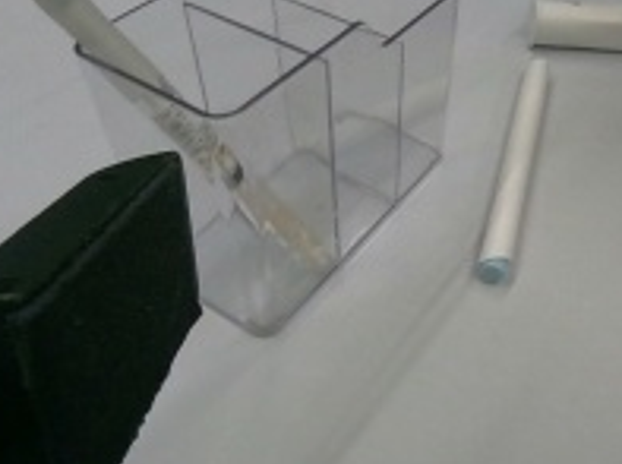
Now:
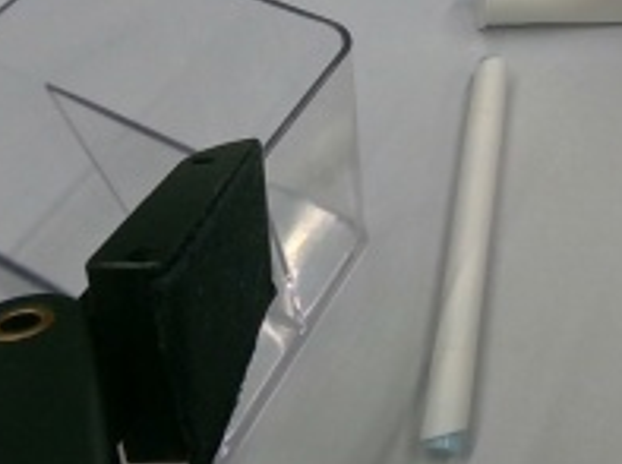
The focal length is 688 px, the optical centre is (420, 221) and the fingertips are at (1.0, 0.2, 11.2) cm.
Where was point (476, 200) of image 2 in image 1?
[524, 136]
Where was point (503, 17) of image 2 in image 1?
[547, 39]
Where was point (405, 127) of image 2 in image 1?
[473, 99]
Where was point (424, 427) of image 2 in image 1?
[482, 255]
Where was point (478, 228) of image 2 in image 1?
[524, 152]
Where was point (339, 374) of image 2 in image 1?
[421, 231]
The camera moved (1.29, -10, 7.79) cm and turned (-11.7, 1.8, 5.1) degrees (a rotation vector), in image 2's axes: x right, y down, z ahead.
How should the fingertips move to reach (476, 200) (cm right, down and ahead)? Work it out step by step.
In image 1: (524, 136)
Lens distortion: small
Corrected for the turn = (524, 136) rotated by (11.7, -1.8, -5.1) degrees = (492, -20)
Parallax in y = -20 - 200 = -220 px
Pixels from centre = -20 - 221 = -241 px
Depth = (focal length × move down - pixels from centre × move ahead) / parallax = (688 × (-10) - (-241) × 7.79) / (-220) = (-6880 - (-1877.39)) / (-220) = -5002.61 / (-220) = 22.7 cm
Right of the camera = (x - centre x) × depth / focal length = (476 - 420) × 22.7 / 688 = 1.8 cm
Down from the camera = (y - centre y) × depth / focal length = (200 - 221) × 22.7 / 688 = -0.7 cm
Offset = (right, down, depth) - fingertips = (1.8, -0.7, 22.7) - (1.0, 0.2, 11.2) = (0.8, -0.9, 11.5) cm
Between the fingers? no
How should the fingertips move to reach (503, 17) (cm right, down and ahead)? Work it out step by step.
In image 1: (547, 39)
Lens distortion: small
Corrected for the turn = (547, 39) rotated by (11.7, -1.8, -5.1) degrees = (510, -132)
Parallax in y = -132 - 17 = -149 px
Pixels from centre = -132 - 221 = -353 px
Depth = (focal length × move down - pixels from centre × move ahead) / parallax = (688 × (-10) - (-353) × 7.79) / (-149) = (-6880 - (-2749.87)) / (-149) = -4130.13 / (-149) = 27.7 cm
Right of the camera = (x - centre x) × depth / focal length = (503 - 420) × 27.7 / 688 = 3.3 cm
Down from the camera = (y - centre y) × depth / focal length = (17 - 221) × 27.7 / 688 = -8.2 cm
Offset = (right, down, depth) - fingertips = (3.3, -8.2, 27.7) - (1.0, 0.2, 11.2) = (2.3, -8.4, 16.5) cm
Between the fingers? no
